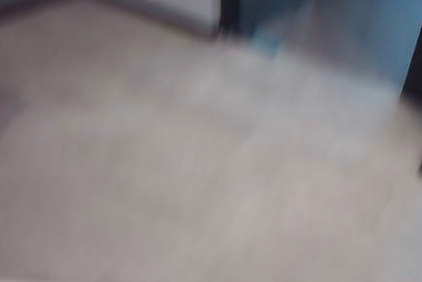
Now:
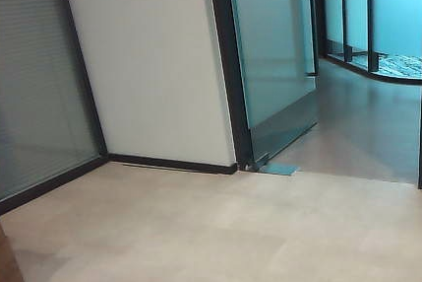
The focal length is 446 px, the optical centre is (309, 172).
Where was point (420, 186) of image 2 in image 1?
[402, 97]
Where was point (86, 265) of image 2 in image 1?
[48, 114]
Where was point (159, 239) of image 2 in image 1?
[128, 100]
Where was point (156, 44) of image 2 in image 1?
out of view
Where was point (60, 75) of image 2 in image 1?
out of view
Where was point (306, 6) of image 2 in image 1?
out of view
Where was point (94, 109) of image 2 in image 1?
out of view
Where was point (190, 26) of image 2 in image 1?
out of view
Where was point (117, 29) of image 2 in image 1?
out of view
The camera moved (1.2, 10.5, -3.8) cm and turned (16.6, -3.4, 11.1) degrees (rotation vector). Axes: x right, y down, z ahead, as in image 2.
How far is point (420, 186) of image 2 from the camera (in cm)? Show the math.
Match in image 1: (402, 97)
Lens distortion: small
With the camera's turn undone = (402, 97) rotated by (-16.6, 3.4, -11.1) degrees = (425, 207)
Disparity in y = 207 - 186 = 21 px
Pixels from centre = 207 - 172 = 35 px
Depth = (focal length · move down - pixels from centre · move ahead) / disparity = (446 · 10.5 - 35 · (-3.8)) / 21 = (4683 - (-133)) / 21 = 4816 / 21 = 229.3 cm
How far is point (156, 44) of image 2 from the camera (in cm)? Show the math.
Match in image 1: out of view, so can't triangulate
Depth ≈ 244.4 cm
